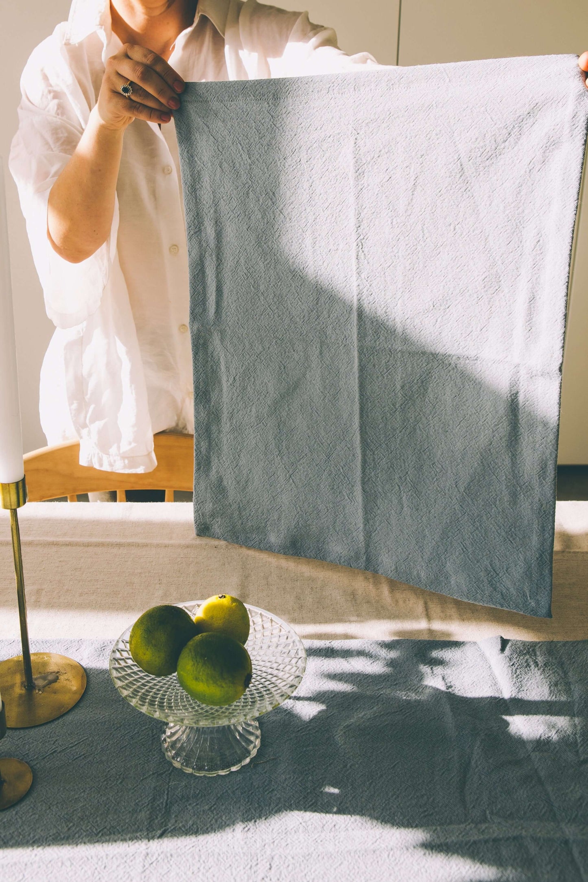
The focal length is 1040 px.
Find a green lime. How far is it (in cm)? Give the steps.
Pixel: (214, 669)
Endpoints: (182, 651), (247, 686)
Apparent span = √((247 - 182)² + (686 - 651)²) = 74 px
Real span ≈ 6.8 cm
Depth = focal length · real span / apparent span = 1040 · 6.8 / 74 = 95.6 cm
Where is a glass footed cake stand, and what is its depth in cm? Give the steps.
Pixel: (208, 722)
Endpoints: (157, 719), (305, 660)
Apparent span = √((305 - 157)² + (719 - 660)²) = 159 px
Real span ≈ 15.4 cm
Depth = focal length · real span / apparent span = 1040 · 15.4 / 159 = 100.7 cm
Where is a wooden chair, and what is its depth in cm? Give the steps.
Pixel: (90, 480)
Endpoints: (27, 478), (192, 466)
Apparent span = √((192 - 27)² + (478 - 466)²) = 165 px
Real span ≈ 24.9 cm
Depth = focal length · real span / apparent span = 1040 · 24.9 / 165 = 156.9 cm
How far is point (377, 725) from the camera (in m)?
1.05
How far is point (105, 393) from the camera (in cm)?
162.8
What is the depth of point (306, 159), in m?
1.24
